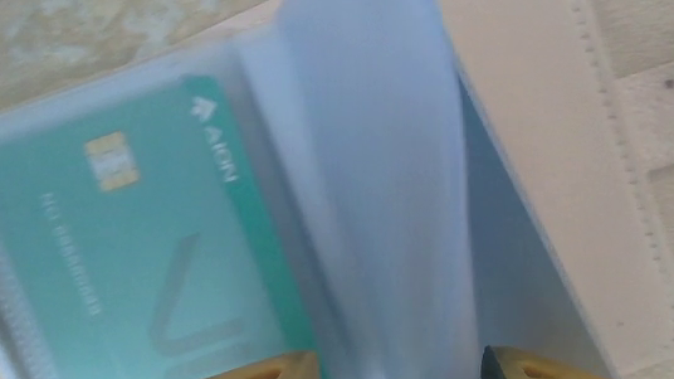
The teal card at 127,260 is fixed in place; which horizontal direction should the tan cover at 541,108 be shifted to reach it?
left
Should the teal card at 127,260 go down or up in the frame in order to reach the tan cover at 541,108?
up
